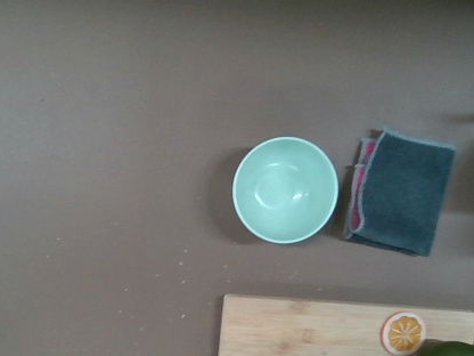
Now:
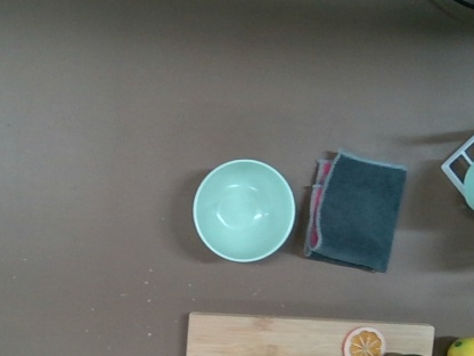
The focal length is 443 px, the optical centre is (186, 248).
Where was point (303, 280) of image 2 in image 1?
[342, 263]
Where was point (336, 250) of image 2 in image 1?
[379, 232]
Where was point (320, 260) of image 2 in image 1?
[361, 243]
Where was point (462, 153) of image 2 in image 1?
out of view
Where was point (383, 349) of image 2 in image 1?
[423, 335]
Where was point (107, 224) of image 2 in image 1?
[142, 203]
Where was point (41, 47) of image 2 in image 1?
[76, 19]
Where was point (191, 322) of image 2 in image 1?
[226, 304]
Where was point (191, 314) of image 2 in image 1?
[226, 296]
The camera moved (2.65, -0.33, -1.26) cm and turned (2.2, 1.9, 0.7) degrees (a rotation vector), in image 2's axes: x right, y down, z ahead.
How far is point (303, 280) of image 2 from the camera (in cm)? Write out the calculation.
Same point in image 1: (342, 263)
Lens distortion: small
Corrected for the turn = (342, 263) rotated by (-2.2, -1.9, -0.7) degrees = (326, 278)
Parallax in x = 326 - 303 = 23 px
Pixels from centre = 326 - 186 = 140 px
Depth = (focal length * move right - pixels from centre * move ahead) / parallax = (443 * 2.65 - 140 * (-1.26)) / 23 = (1173.95 - (-176.4)) / 23 = 1350.35 / 23 = 58.7 cm
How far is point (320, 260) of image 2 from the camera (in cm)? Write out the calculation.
Same point in image 1: (361, 243)
Lens distortion: small
Corrected for the turn = (361, 243) rotated by (-2.2, -1.9, -0.7) degrees = (344, 258)
Parallax in x = 344 - 320 = 24 px
Pixels from centre = 344 - 186 = 158 px
Depth = (focal length * move right - pixels from centre * move ahead) / parallax = (443 * 2.65 - 158 * (-1.26)) / 24 = (1173.95 - (-199.08)) / 24 = 1373.03 / 24 = 57.2 cm
